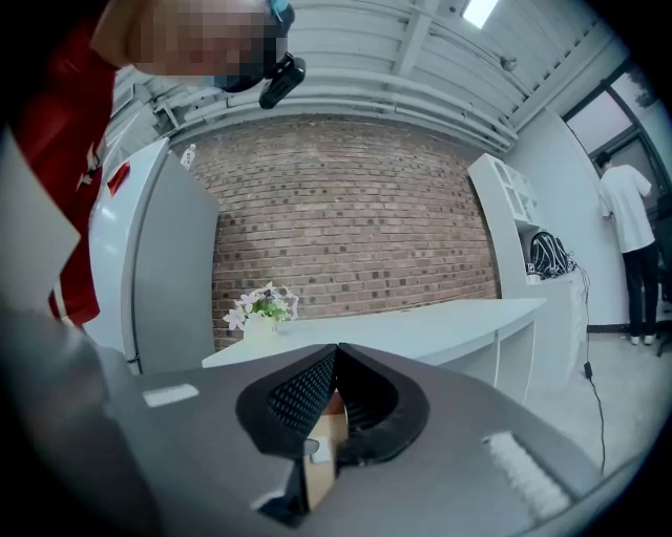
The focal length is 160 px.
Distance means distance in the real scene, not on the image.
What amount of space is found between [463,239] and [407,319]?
2.990 feet

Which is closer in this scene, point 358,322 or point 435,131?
point 358,322

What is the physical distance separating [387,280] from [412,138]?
1401mm

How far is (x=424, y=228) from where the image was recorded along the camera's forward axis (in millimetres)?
1021

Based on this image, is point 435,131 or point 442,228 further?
point 435,131

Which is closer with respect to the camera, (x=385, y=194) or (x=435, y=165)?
(x=385, y=194)

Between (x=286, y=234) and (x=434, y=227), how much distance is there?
102.6 centimetres

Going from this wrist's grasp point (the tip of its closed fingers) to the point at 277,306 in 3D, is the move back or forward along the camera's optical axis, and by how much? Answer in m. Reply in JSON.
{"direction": "forward", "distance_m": 0.375}

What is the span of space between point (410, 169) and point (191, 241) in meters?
1.550

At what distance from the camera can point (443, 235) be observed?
102.8 cm

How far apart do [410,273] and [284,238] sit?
81.2 centimetres

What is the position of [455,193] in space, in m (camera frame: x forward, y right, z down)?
(1.118, 1.021, -0.635)

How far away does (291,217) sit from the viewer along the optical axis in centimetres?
94.6

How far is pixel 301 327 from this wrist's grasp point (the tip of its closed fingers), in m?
0.592

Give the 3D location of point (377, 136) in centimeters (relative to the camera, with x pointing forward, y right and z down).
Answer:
(114.6, 35.1, -114.7)

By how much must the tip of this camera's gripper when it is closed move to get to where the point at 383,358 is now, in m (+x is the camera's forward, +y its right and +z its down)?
(-0.022, 0.034, 0.002)

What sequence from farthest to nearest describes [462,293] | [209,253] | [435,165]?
[435,165]
[462,293]
[209,253]

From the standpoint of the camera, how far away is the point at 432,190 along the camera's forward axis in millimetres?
1091

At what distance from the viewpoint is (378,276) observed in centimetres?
93.0

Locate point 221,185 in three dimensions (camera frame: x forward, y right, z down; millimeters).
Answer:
(943, -869, -606)

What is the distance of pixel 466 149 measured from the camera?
1291mm

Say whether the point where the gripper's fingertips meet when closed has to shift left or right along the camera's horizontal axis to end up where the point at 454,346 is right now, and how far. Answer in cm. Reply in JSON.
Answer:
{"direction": "right", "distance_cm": 28.0}

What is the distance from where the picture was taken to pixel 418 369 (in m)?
0.068

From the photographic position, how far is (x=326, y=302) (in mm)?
876

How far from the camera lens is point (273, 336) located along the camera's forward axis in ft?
1.636

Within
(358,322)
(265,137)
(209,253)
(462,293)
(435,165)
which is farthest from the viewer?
(435,165)

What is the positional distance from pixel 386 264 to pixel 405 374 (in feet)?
3.034
